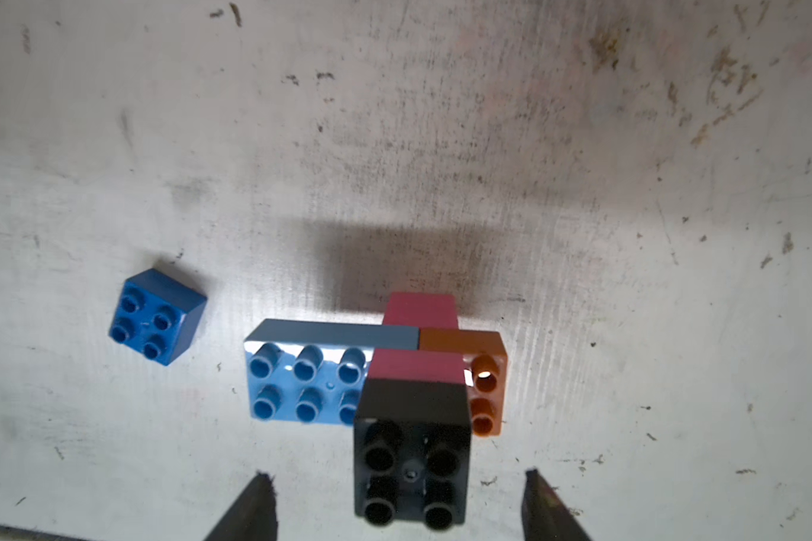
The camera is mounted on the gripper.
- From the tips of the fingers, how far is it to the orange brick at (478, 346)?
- 0.060 meters.
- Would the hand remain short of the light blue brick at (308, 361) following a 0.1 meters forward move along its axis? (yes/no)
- no
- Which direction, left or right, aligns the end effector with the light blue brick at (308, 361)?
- Looks like left.
